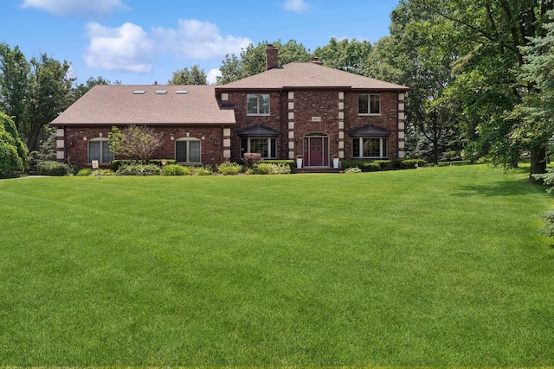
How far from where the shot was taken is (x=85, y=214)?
35.8 feet

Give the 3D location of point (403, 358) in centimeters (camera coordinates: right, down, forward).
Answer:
(133, 182, 466)

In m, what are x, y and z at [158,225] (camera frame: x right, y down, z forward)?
(-2.61, 0.90, 9.81)

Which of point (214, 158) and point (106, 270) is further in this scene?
point (214, 158)

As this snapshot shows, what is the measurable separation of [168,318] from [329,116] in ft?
88.1

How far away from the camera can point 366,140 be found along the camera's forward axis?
105 feet

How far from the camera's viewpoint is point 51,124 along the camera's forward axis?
95.5ft

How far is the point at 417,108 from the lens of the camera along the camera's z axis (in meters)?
41.2

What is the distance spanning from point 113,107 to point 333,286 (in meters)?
29.2

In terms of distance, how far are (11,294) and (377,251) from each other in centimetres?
569

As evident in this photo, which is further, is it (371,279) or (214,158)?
(214,158)

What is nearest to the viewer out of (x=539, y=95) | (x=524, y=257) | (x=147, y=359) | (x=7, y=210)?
(x=147, y=359)

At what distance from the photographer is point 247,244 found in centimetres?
827

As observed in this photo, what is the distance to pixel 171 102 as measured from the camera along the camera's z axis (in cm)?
3284

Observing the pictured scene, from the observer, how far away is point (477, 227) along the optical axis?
9.29m

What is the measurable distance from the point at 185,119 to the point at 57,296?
2482cm

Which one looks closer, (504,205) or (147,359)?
(147,359)

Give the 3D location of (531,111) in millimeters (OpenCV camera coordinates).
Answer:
(4598, -1332, 8055)

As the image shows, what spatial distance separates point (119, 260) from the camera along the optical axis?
7.50 m

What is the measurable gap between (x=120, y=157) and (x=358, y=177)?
17.6 m

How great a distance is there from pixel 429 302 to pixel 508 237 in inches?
145

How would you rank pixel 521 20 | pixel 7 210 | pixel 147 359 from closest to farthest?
pixel 147 359 < pixel 7 210 < pixel 521 20

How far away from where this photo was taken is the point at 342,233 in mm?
8945
